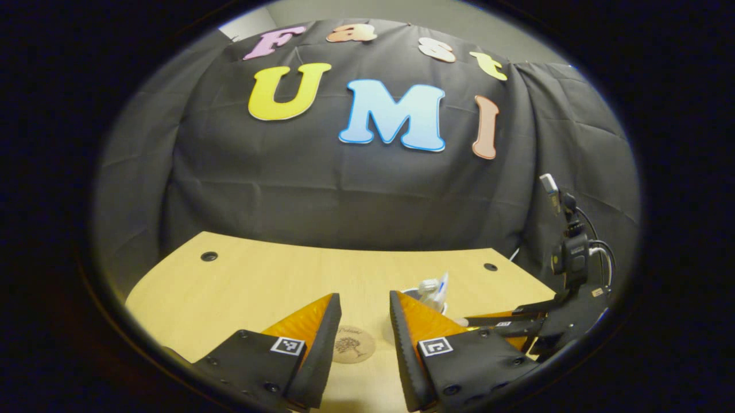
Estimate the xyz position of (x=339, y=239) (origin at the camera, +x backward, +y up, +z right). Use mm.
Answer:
(-724, -134, -111)

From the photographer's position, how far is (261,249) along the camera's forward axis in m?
0.543

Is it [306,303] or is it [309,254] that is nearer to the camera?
[306,303]

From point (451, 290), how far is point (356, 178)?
54.6cm

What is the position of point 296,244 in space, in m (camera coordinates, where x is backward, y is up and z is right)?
(-0.717, -0.164, -0.295)

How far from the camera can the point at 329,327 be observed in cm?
9.5

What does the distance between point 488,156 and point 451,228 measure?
397 mm

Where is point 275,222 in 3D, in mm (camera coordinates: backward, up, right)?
(-690, -57, -375)

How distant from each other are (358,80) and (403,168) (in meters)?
0.509

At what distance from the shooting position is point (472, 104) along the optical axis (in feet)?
1.931

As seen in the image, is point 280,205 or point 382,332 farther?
point 280,205

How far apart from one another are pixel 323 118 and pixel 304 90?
196 mm

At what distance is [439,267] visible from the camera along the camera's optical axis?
0.569 m

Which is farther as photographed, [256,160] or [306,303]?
[256,160]

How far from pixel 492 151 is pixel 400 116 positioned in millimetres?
441

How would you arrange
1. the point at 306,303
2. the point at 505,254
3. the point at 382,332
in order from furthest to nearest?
1. the point at 505,254
2. the point at 306,303
3. the point at 382,332

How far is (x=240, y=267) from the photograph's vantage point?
0.421 meters

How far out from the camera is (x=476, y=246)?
75.8cm

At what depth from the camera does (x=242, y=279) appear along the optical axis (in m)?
0.371

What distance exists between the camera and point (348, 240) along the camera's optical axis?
72.6cm

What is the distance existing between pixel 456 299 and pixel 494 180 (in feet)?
2.011

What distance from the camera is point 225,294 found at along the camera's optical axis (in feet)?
0.975

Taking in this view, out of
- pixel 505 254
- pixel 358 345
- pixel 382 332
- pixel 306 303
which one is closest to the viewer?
pixel 358 345
